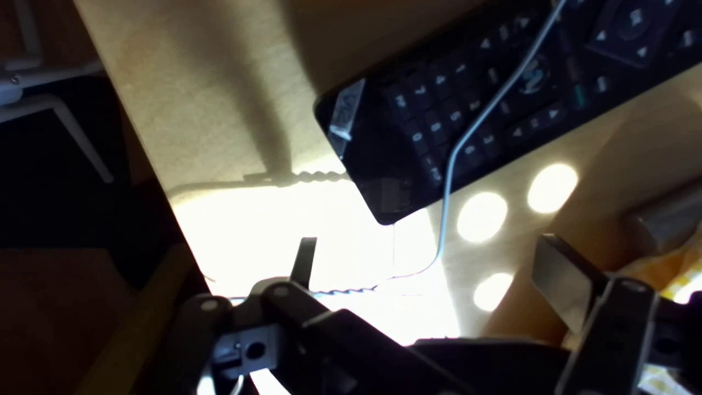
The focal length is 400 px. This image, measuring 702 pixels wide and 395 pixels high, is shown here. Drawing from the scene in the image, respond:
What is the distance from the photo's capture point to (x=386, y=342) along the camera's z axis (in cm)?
8.6

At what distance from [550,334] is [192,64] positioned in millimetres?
217

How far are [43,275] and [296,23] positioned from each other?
119.0 centimetres

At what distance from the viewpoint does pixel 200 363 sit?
0.086 meters

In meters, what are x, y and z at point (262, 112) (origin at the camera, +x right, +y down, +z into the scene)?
(-0.036, -0.035, 0.159)

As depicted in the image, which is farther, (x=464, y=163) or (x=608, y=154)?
(x=608, y=154)

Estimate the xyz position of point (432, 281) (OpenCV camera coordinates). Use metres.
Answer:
(0.039, 0.040, 0.198)

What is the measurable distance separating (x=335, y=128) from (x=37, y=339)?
1.353 meters

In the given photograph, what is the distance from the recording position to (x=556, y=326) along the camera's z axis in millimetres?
215

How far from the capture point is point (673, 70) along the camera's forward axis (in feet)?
0.454

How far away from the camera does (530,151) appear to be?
5.73 inches

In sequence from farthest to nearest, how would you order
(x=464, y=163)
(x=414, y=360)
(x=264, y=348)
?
(x=464, y=163) > (x=264, y=348) > (x=414, y=360)

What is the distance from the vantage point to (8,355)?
1.111m

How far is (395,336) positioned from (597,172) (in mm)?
124

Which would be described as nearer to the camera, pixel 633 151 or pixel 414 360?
pixel 414 360

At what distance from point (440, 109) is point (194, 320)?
9.9 centimetres

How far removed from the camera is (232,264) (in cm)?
18.4

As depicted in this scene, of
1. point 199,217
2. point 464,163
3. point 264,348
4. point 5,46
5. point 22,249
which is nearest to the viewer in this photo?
point 264,348

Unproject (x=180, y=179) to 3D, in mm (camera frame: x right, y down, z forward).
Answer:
(-71, -9, 166)

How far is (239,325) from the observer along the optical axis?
10.9 centimetres

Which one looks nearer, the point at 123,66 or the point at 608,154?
the point at 123,66

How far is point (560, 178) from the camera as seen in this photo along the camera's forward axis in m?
0.182
